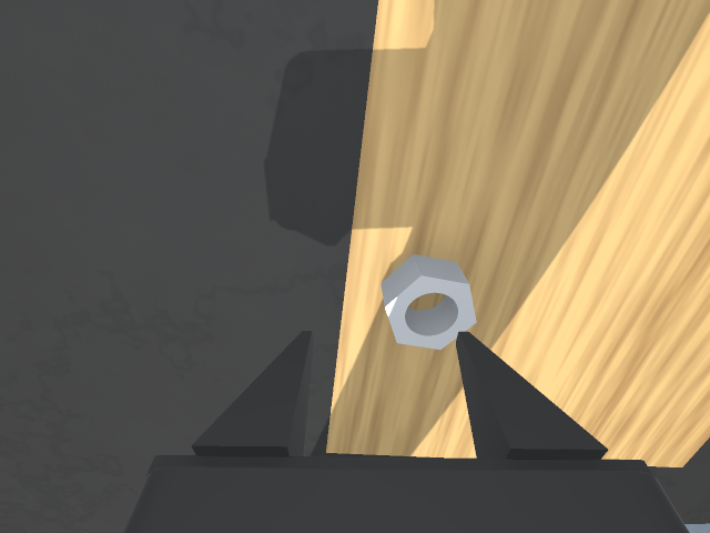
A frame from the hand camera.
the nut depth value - 18 centimeters
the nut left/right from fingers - 3 centimeters right
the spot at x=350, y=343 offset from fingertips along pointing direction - 4 centimeters
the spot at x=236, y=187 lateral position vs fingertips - 6 centimeters left
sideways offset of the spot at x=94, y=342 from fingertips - 15 centimeters left
